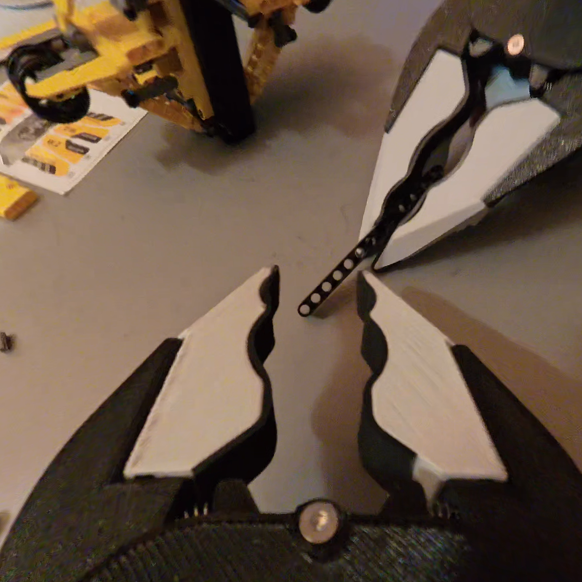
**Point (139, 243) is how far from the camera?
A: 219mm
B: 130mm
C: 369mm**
A: 219mm

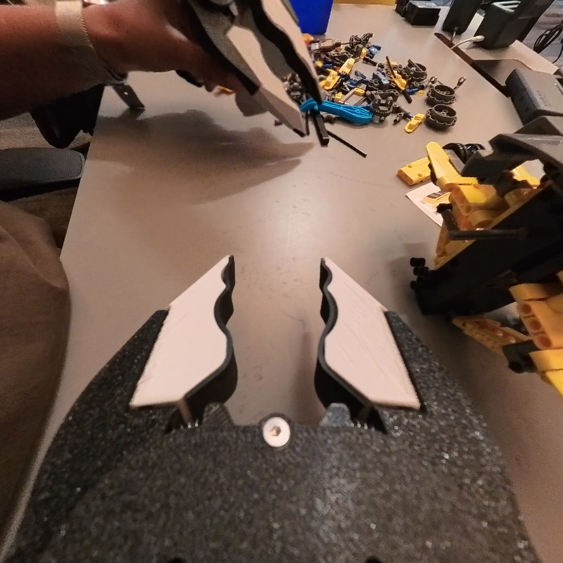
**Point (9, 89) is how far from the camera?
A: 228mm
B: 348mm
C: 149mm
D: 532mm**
A: 228mm

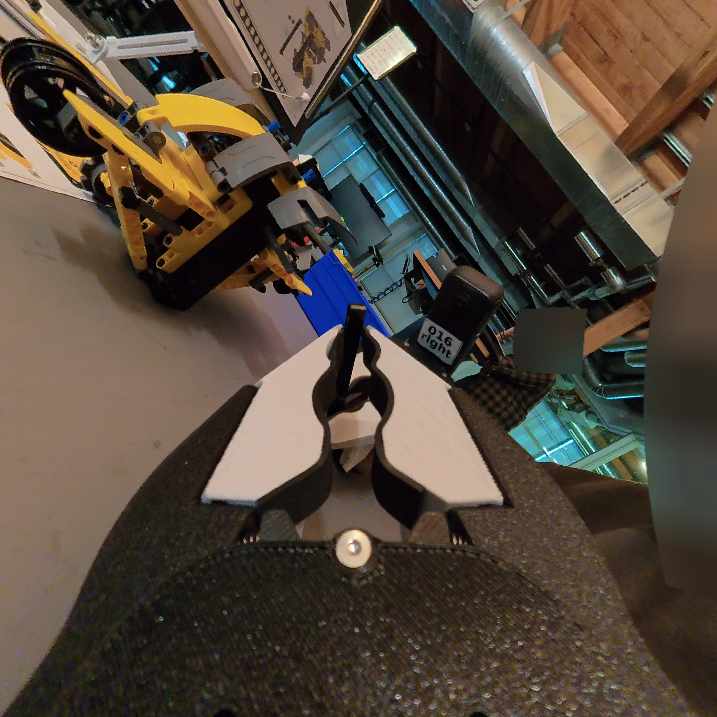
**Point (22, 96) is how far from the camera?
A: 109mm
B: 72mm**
A: 109mm

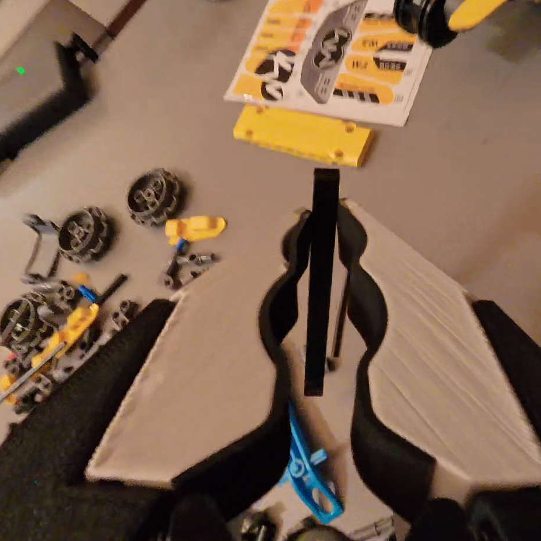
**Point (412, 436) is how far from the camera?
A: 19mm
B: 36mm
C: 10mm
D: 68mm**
D: 68mm

